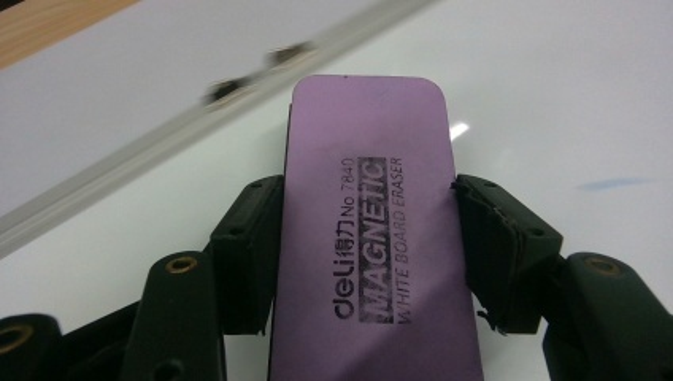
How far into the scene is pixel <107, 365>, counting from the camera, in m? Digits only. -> 0.06
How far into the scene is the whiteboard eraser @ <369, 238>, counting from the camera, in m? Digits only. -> 0.08
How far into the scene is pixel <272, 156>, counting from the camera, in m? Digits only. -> 0.14
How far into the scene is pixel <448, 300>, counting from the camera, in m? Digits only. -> 0.08
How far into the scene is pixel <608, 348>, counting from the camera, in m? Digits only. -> 0.05
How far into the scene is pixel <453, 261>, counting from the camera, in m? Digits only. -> 0.08
